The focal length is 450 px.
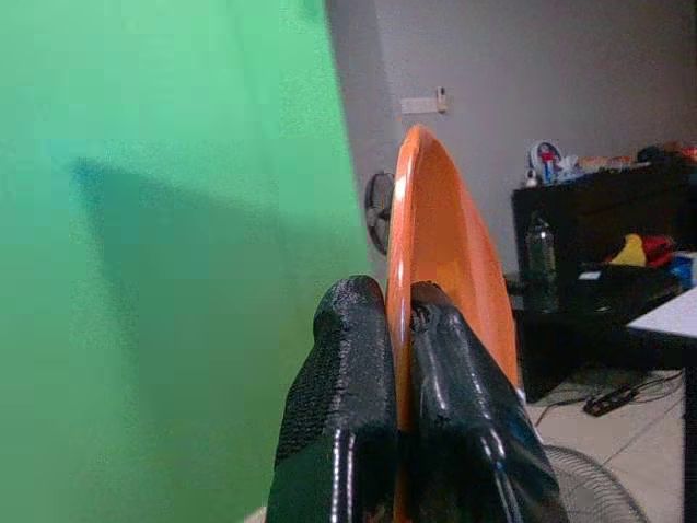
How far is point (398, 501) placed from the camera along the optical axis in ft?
0.248

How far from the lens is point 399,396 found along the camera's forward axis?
73mm

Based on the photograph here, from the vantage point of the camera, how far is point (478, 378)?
0.061m

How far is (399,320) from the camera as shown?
76mm

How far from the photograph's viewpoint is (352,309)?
0.076 metres

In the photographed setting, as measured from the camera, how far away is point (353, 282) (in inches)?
3.42

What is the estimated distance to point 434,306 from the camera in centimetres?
7.6

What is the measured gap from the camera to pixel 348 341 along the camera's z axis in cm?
6.8

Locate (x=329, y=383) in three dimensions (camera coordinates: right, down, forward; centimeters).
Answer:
(-0.3, 1.7, 6.2)

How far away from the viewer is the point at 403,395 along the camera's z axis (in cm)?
7.3

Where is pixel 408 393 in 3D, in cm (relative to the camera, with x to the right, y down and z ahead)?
(1.0, 2.2, 7.3)
